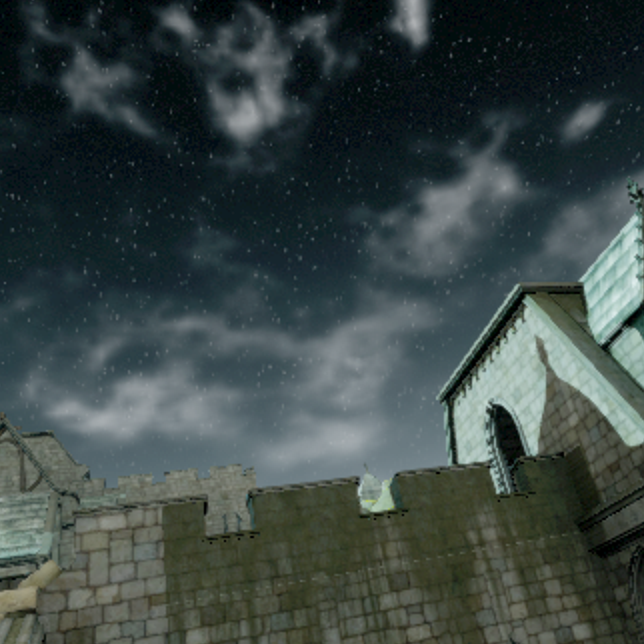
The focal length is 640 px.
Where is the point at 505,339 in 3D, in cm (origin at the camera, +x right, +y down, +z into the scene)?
(529, 54, 1763)

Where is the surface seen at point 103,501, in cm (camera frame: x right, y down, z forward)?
(-1493, 1282, 4708)

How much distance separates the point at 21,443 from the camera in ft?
150

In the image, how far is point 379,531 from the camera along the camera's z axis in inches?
521

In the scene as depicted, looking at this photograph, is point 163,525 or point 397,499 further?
point 397,499

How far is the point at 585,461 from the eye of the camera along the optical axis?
1421 cm

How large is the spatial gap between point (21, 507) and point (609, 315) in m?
40.5

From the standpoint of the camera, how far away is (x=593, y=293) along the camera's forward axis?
52.3 ft

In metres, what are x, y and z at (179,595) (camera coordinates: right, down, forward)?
(-2.52, 5.05, 11.96)

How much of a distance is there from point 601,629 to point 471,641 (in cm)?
306

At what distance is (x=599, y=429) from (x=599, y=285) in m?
4.03

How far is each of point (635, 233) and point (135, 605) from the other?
13.3 m

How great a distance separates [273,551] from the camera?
12.7m

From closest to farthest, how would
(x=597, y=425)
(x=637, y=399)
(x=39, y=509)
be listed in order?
1. (x=637, y=399)
2. (x=597, y=425)
3. (x=39, y=509)

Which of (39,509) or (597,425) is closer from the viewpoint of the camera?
(597,425)

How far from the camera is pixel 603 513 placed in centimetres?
1313

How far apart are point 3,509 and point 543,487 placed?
38.9 m

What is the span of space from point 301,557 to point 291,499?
120 cm

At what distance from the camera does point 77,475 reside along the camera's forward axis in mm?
53741

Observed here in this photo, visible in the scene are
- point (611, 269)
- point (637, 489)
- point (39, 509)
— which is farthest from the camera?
point (39, 509)

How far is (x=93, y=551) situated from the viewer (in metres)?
12.2

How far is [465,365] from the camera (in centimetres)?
1966
